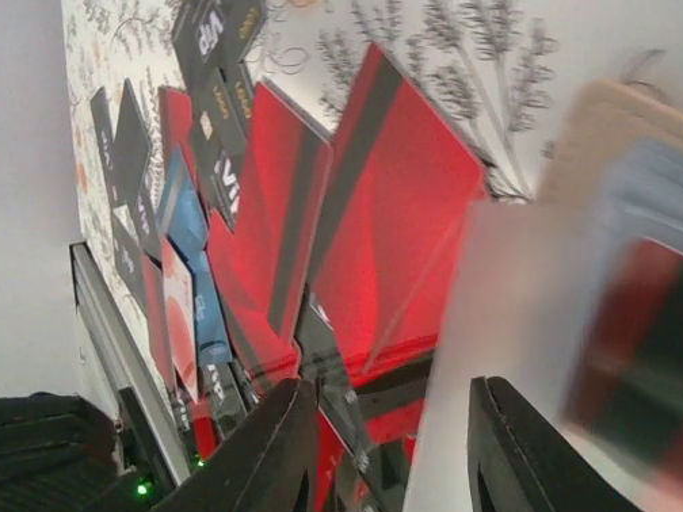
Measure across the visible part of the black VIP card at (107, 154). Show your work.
Real size: about 8.5 cm
Endpoints: (96, 90), (117, 205)
Size in the image = sqrt((117 - 96)^2 + (205 - 90)^2) = 117 px
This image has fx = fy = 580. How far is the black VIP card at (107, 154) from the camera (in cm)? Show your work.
Depth = focal length * real size / size in the image = 580 * 8.5 / 117 = 42.1 cm
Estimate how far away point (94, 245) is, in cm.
53.3
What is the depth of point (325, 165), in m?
0.182
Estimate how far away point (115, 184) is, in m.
0.419
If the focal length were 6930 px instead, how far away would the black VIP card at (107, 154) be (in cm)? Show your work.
Depth = focal length * real size / size in the image = 6930 * 8.5 / 117 = 503.5 cm
